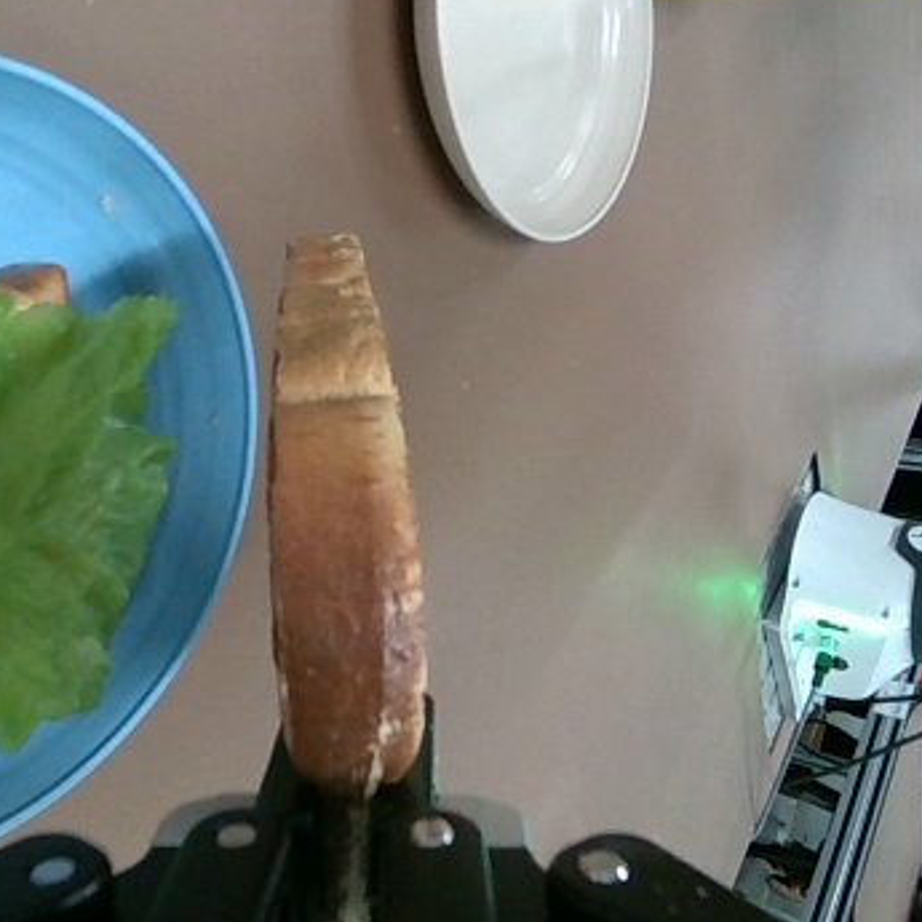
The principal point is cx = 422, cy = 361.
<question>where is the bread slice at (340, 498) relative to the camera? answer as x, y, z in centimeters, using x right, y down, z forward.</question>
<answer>(-1.0, 1.6, 12.3)</answer>
